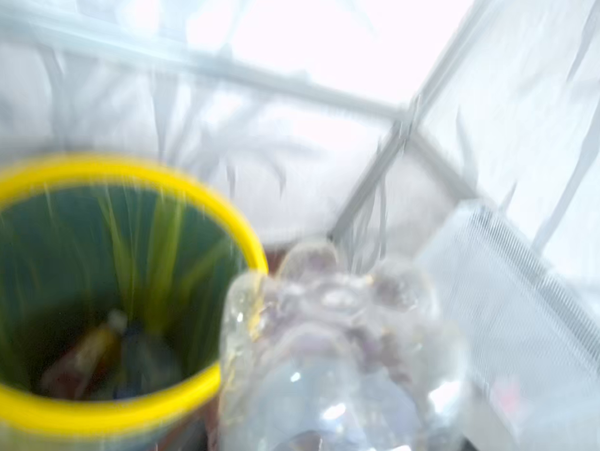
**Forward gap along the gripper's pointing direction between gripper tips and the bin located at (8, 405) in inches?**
About 3 inches

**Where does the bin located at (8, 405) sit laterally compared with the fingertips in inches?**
Left 8 inches

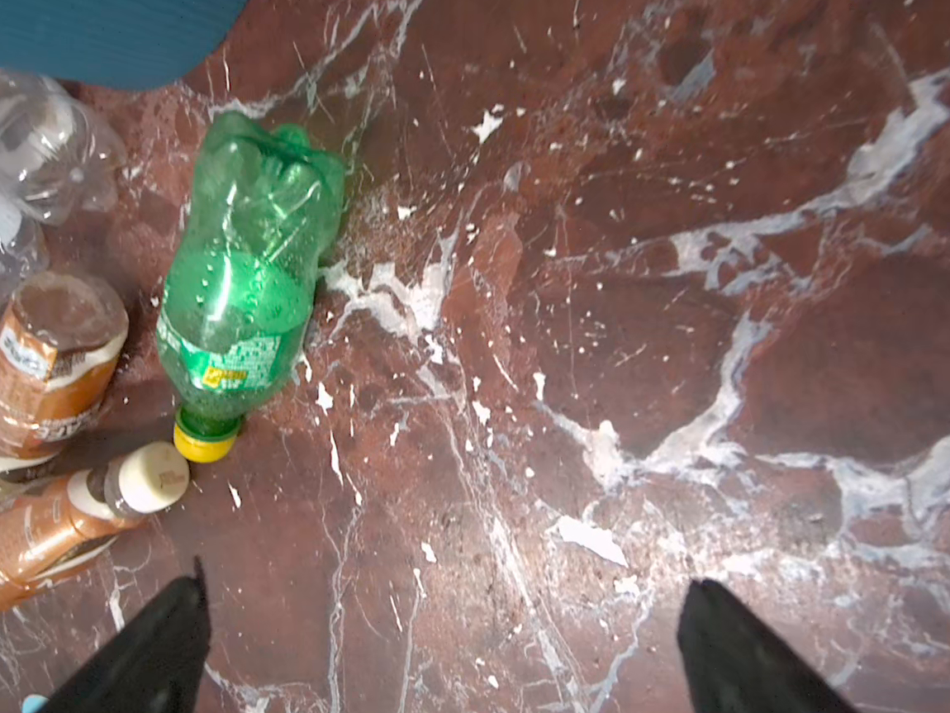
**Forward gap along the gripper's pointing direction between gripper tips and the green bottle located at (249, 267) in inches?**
About 5 inches

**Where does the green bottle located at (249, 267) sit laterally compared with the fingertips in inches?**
Left 3 inches

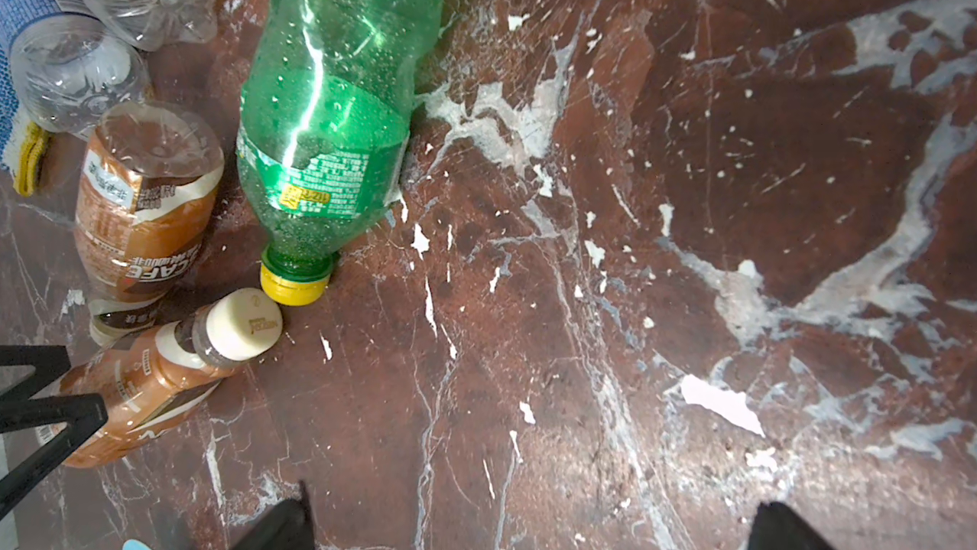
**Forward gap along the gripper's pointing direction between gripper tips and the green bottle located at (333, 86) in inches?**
About 4 inches

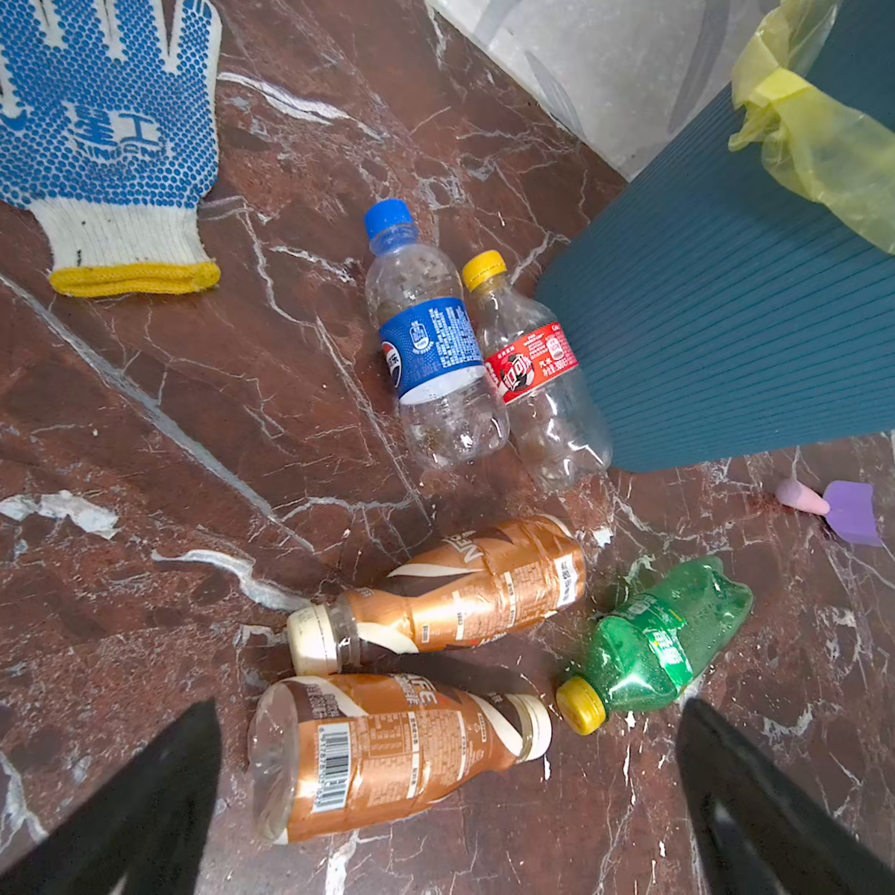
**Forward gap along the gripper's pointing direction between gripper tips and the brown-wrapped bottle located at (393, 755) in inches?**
About 3 inches

